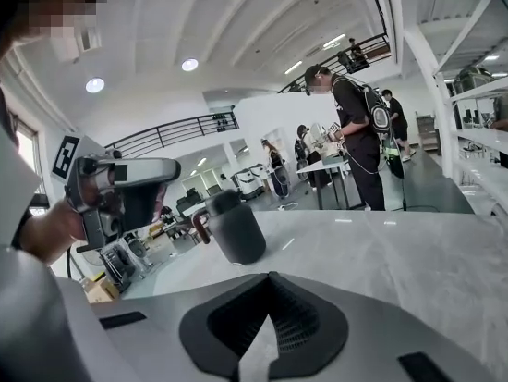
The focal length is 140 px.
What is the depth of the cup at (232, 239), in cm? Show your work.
True size ~ 20.7 cm
Opposite edges: (212, 197), (245, 264)
Apparent size = sqrt((245 - 212)**2 + (264 - 197)**2) = 75 px
Depth = focal length * true size / apparent size = 140 * 20.7 / 75 = 38.6 cm
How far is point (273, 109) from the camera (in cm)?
376.3
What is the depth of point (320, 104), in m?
2.904
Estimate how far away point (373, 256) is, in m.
0.245
